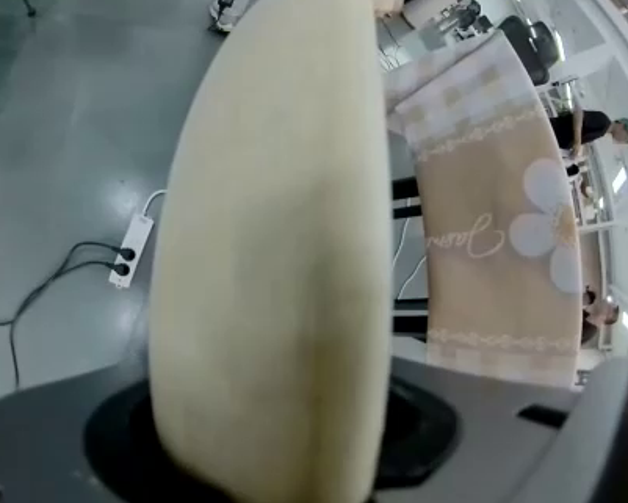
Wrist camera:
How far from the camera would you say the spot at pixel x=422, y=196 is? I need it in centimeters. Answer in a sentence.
The z-distance from the camera to the spot at pixel x=422, y=196 is 41.0 centimeters.
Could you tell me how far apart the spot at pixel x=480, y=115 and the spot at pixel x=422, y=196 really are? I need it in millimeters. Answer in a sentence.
The spot at pixel x=422, y=196 lies at a distance from the spot at pixel x=480, y=115 of about 167 millimeters.
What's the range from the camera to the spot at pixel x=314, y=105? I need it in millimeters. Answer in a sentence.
Measured from the camera, the spot at pixel x=314, y=105 is 64 millimeters away.
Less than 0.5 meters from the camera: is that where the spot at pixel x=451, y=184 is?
yes
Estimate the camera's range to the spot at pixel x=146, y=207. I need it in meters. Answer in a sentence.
The spot at pixel x=146, y=207 has a depth from the camera of 0.524 meters.
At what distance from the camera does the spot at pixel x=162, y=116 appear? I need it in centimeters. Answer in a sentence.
The estimated depth of the spot at pixel x=162, y=116 from the camera is 56.2 centimeters.
